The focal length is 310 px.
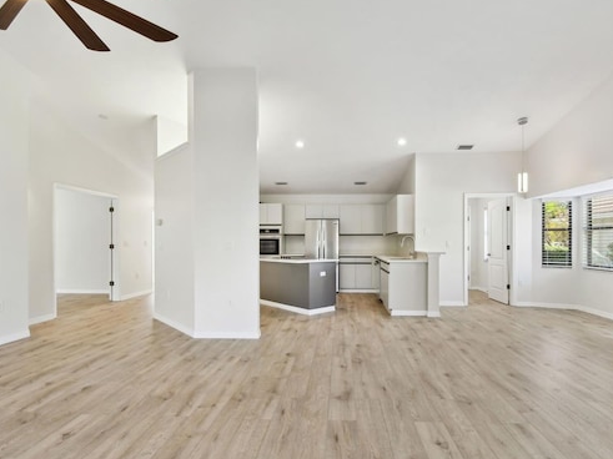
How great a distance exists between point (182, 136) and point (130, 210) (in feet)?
8.13

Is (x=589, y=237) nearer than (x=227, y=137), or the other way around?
(x=227, y=137)

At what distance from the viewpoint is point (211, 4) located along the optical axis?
10.2 feet

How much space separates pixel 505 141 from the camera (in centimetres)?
553

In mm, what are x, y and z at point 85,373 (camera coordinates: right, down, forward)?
(-2038, 1349, 3064)

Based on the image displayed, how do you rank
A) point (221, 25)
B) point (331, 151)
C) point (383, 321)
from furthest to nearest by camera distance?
point (331, 151) → point (383, 321) → point (221, 25)

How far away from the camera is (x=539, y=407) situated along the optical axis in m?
2.16

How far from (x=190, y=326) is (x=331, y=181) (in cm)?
462

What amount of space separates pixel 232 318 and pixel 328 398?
199 cm

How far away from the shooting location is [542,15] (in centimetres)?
305

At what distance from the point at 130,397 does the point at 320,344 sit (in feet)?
6.39

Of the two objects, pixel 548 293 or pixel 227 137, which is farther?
pixel 548 293

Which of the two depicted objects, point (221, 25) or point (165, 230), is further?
point (165, 230)

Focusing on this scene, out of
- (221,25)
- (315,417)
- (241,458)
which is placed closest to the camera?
(241,458)

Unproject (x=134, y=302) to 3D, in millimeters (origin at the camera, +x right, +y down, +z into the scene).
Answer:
(-3522, 1524, 6763)

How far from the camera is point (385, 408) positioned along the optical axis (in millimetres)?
2226

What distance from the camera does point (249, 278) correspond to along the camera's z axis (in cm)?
403

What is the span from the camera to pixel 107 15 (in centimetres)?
222

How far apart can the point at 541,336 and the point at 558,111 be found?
3.47 metres

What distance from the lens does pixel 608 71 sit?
3781 mm

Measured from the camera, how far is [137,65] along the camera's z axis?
4.06 m

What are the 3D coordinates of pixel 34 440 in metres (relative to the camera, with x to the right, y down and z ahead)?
(-1.65, 1.30, 2.02)

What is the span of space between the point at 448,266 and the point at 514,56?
3658 millimetres
